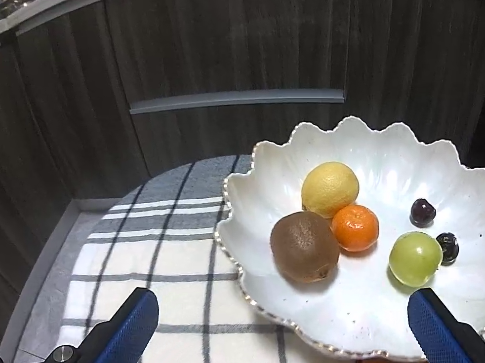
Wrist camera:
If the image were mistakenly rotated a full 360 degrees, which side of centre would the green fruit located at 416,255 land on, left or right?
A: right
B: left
A: right
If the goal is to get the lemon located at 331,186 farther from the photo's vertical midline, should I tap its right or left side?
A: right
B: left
B: left
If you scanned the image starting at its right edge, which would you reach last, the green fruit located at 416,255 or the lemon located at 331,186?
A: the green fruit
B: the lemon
B: the lemon
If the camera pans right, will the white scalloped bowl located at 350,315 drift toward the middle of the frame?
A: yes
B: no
A: yes
